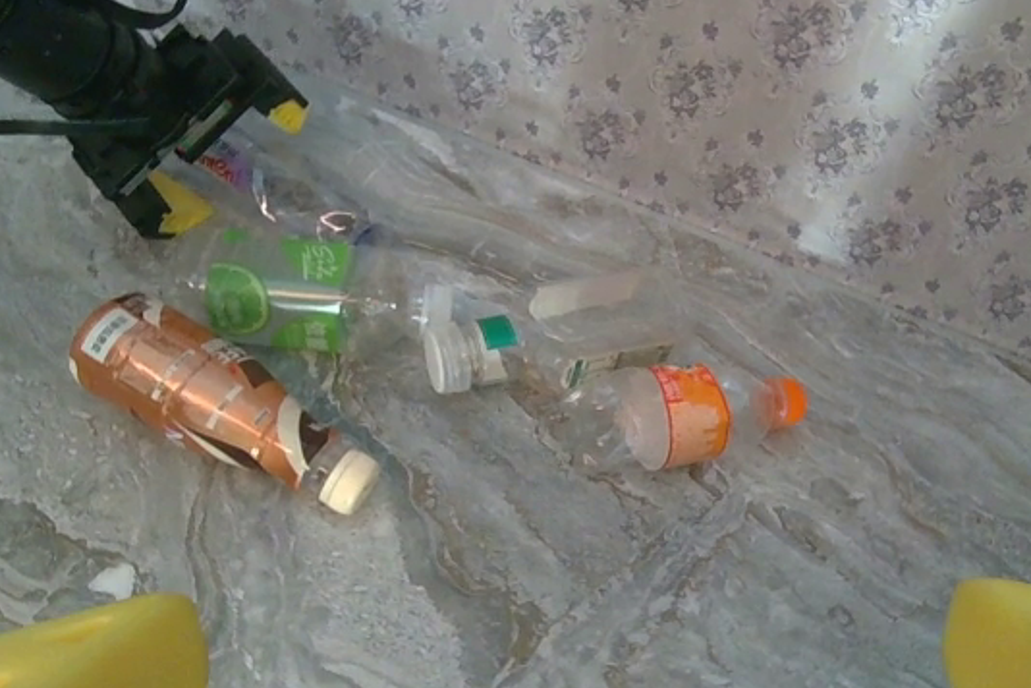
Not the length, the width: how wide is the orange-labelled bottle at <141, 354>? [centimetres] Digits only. 5.3
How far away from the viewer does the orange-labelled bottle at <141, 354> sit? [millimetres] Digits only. 374
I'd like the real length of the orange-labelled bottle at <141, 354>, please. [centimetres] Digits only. 16.4
